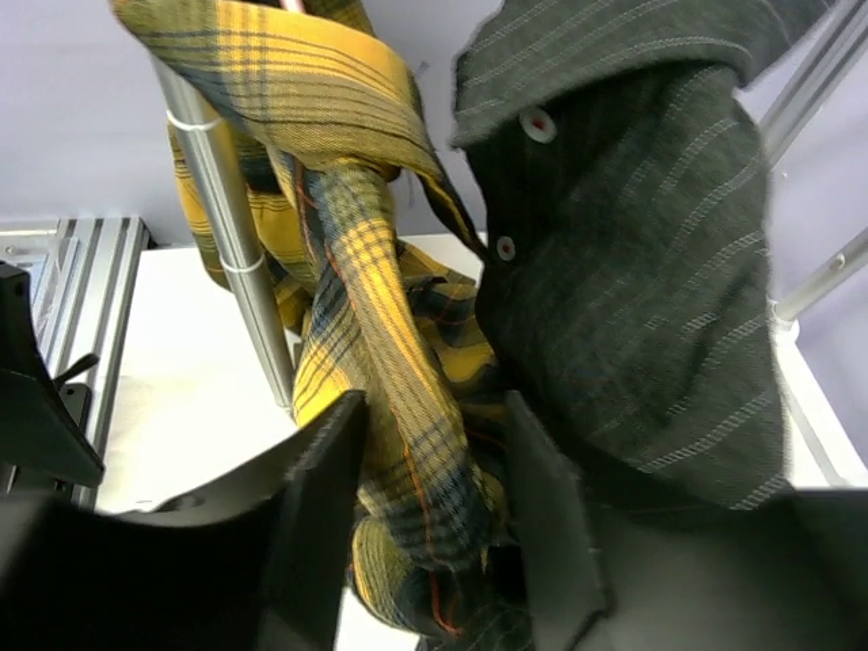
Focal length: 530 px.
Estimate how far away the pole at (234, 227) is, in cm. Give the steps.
Actual size ≈ 2.1 cm
Opposite edges: (213, 235), (252, 221)
Apparent size = √((252 - 213)² + (235 - 221)²) = 41 px
Depth = focal length × actual size / apparent size = 530 × 2.1 / 41 = 27.1 cm
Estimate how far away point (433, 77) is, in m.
0.495
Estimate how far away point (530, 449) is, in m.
0.110
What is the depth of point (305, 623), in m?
0.086
